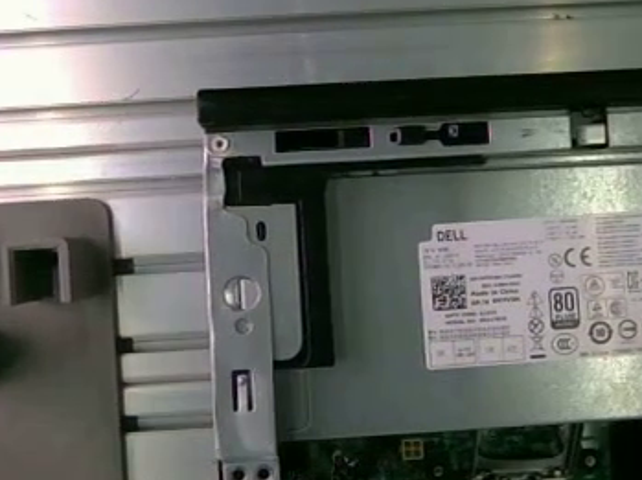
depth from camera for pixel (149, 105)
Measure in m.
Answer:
Close to 0.368m.
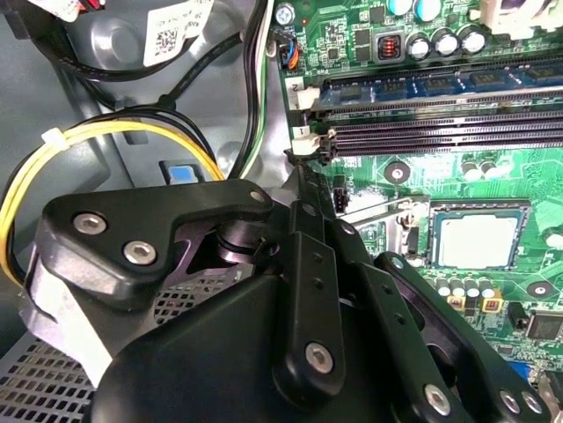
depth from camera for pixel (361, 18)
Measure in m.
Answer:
Close to 0.131m.
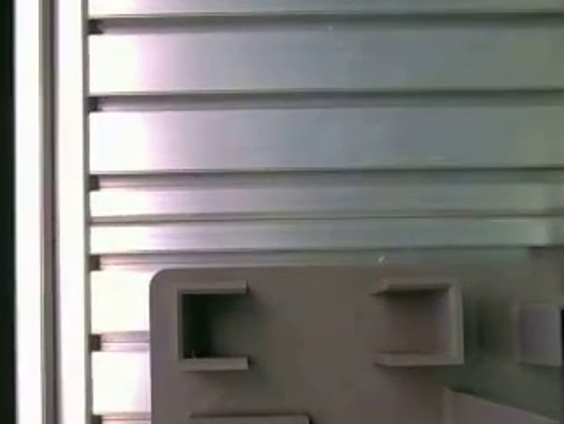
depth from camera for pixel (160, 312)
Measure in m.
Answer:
Close to 0.336m.
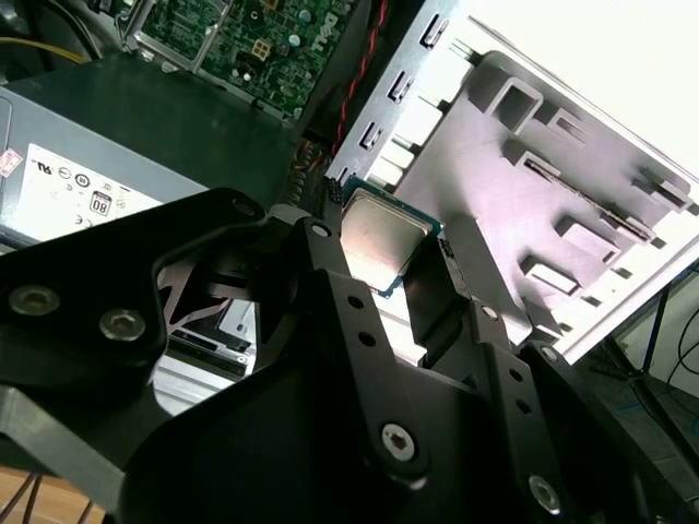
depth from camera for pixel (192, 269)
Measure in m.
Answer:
Close to 0.097m.
